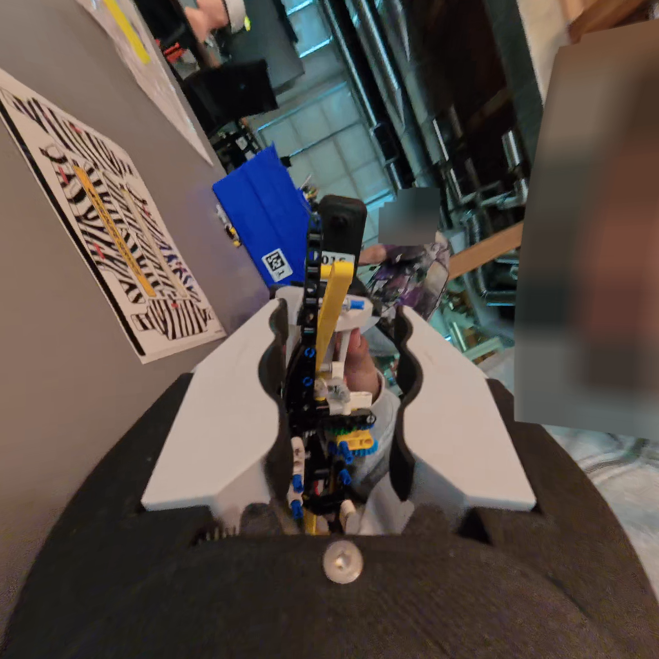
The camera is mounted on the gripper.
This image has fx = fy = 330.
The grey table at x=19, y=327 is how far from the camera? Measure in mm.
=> It's 107 millimetres away.
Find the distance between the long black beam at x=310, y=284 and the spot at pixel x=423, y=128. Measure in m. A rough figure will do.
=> It comes to 5.29 metres.
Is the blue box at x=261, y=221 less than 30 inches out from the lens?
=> yep
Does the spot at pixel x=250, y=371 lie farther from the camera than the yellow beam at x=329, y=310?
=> nope
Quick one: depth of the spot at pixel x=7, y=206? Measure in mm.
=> 126 millimetres, roughly.
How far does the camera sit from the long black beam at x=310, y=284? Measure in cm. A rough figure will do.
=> I'd estimate 15 centimetres.
